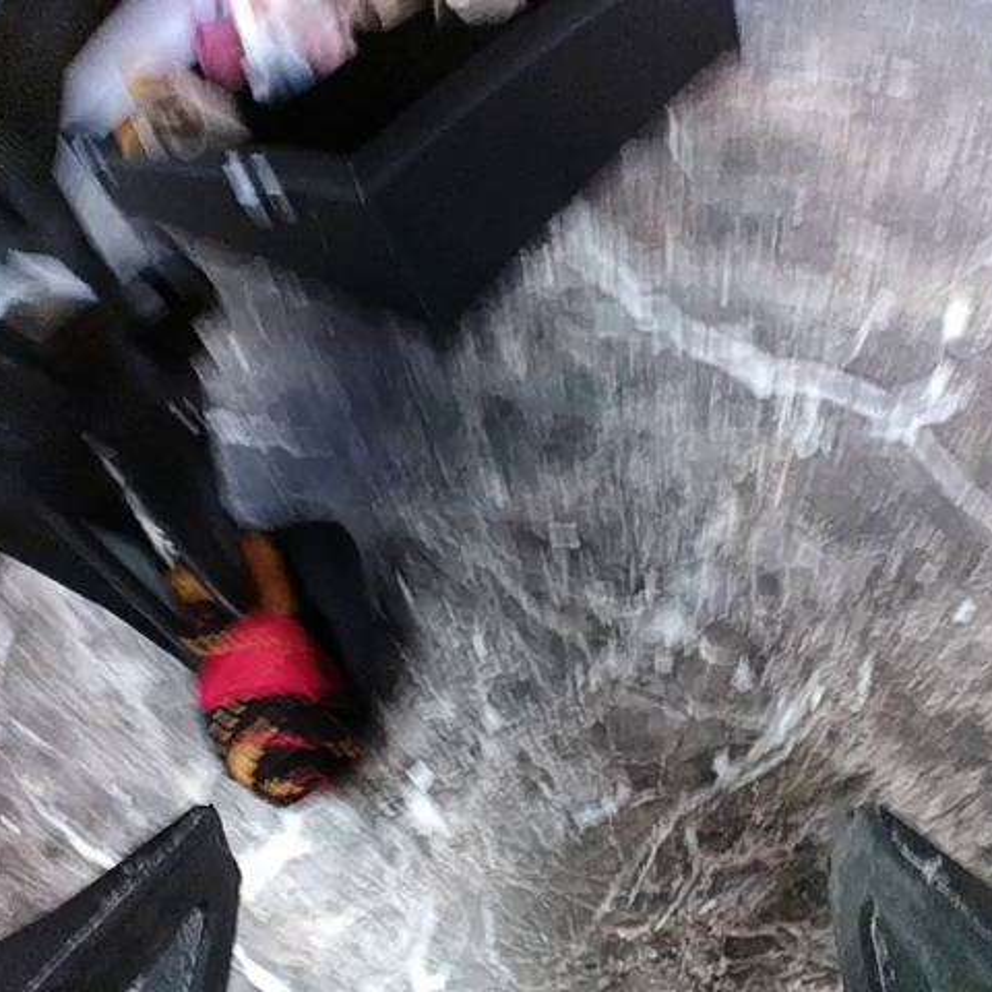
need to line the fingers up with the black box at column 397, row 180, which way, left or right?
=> Left
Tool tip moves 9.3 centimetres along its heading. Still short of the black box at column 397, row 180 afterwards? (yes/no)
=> Yes
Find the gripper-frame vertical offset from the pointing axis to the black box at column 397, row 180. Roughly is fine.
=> 9 centimetres up
